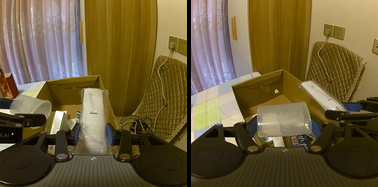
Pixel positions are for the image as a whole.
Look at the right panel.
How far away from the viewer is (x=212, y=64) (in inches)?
44.89

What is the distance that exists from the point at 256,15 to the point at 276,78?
0.401 m

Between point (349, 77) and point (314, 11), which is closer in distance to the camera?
point (349, 77)

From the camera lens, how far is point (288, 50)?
739mm

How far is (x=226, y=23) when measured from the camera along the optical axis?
94.5 centimetres

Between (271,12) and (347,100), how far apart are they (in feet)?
2.386

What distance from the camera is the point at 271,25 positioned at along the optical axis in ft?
1.833

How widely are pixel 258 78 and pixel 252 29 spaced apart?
0.347 m

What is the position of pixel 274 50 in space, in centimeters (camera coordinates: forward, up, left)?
(67.2, 28.8, 6.7)

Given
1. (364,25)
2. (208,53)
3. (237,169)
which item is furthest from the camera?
(208,53)

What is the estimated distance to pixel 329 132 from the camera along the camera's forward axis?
0.261 feet

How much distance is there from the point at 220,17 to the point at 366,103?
4.797 ft

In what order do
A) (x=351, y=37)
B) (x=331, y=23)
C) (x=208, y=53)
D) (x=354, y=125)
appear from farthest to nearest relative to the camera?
(x=208, y=53) → (x=331, y=23) → (x=351, y=37) → (x=354, y=125)

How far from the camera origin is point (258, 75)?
0.638 m

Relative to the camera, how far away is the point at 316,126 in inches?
4.40

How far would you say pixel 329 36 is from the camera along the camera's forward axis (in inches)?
25.13

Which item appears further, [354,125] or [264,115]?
[264,115]

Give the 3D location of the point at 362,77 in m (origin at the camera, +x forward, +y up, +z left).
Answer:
(0.552, 0.102, -0.508)

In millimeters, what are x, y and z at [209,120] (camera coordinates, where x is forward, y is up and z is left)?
(355, -114, 312)

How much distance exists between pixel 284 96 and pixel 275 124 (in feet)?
1.178

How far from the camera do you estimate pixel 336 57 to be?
61.4cm

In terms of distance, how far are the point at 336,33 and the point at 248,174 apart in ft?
2.611

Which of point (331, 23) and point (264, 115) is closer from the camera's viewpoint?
point (264, 115)
